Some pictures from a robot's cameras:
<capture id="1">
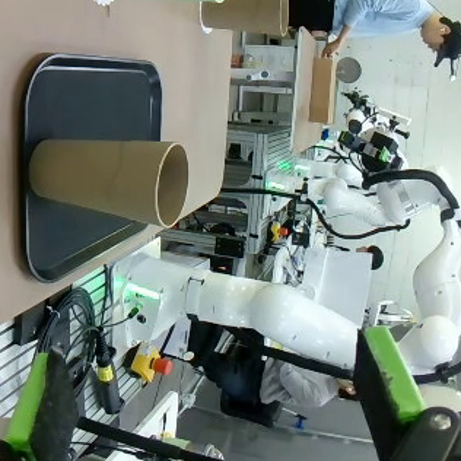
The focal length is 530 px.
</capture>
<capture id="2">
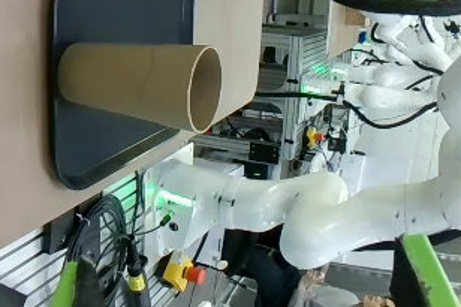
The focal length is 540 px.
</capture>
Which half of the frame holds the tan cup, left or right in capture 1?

left

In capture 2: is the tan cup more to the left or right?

left

